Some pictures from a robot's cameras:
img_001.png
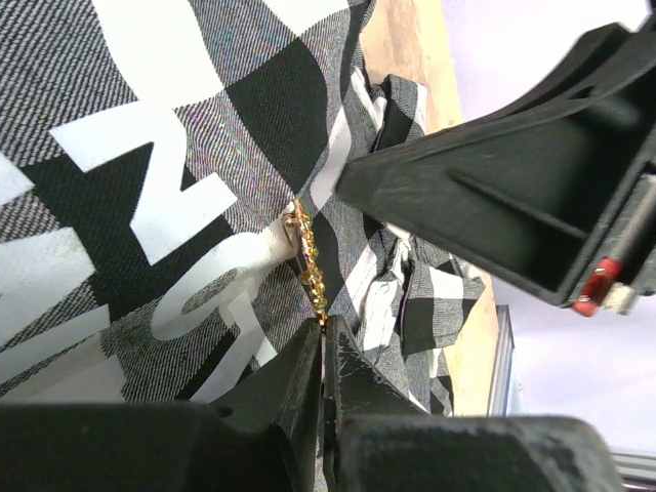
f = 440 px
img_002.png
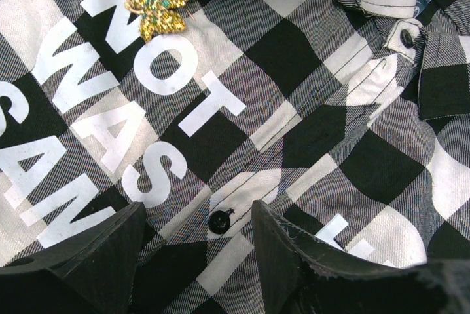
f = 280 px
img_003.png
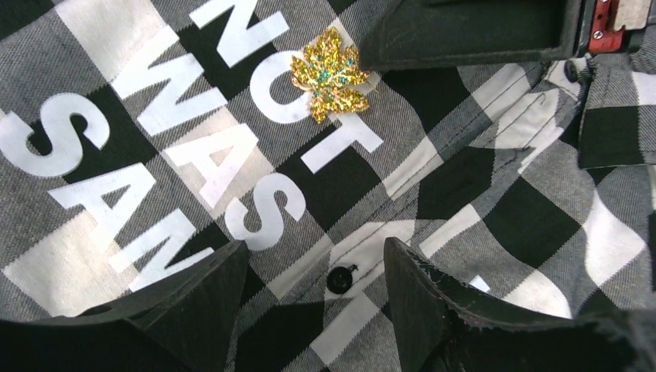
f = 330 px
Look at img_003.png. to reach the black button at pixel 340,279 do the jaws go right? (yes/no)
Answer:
yes
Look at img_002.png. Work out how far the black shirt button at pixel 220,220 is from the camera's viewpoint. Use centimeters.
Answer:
15.4 cm
